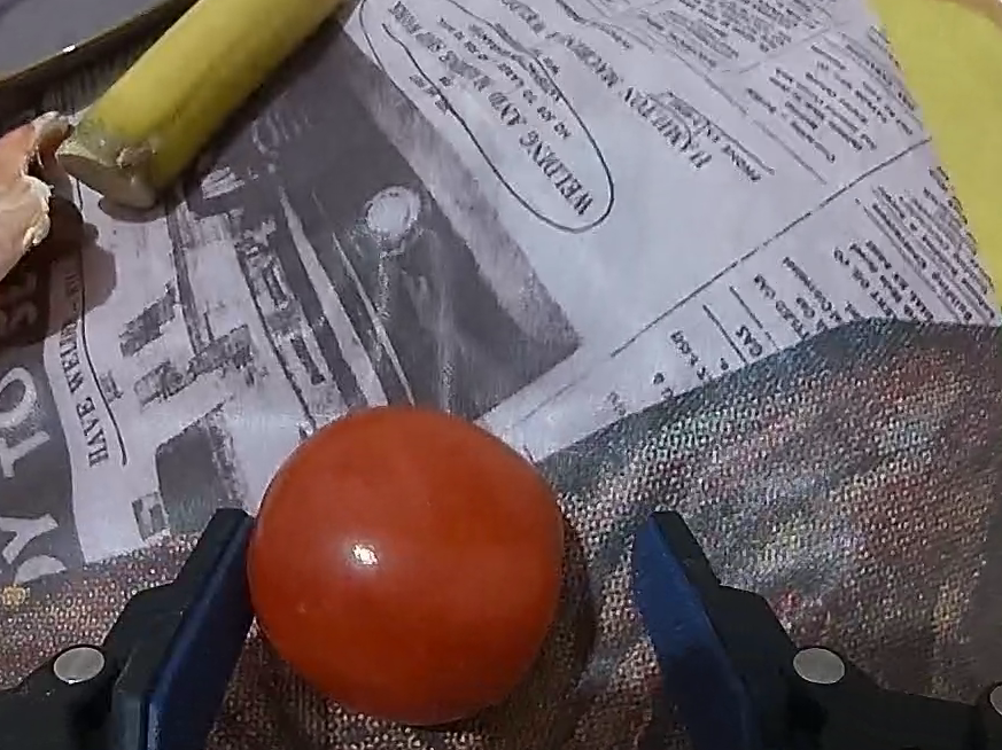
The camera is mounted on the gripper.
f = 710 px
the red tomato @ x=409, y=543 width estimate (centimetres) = 4.4
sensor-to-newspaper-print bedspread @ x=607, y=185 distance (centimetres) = 15.1
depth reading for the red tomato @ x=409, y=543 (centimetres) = 8.8
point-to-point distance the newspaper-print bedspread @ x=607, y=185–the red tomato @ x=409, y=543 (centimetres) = 9.7
